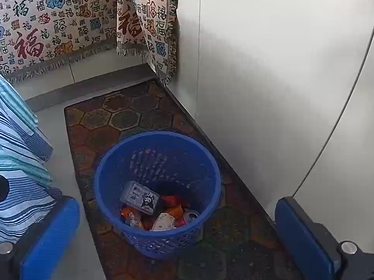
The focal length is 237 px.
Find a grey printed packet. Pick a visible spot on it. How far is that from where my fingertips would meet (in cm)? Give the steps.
Where the fingertips would meet: at (177, 191), depth ≈ 12.9 cm
Grey printed packet: at (140, 198), depth ≈ 55.5 cm
Forward = object depth - fingertip depth = 55.5 - 12.9 = 42.6 cm
Right of the fingertips ≈ -8.8 cm
Down from the fingertips ≈ 14.0 cm
Distance = √(forward² + right² + down²) = √(42.6² + (-8.8)² + 14.0²) = 45.7 cm
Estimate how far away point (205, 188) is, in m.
0.53
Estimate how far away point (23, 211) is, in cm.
34.4
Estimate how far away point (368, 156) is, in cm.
25.2
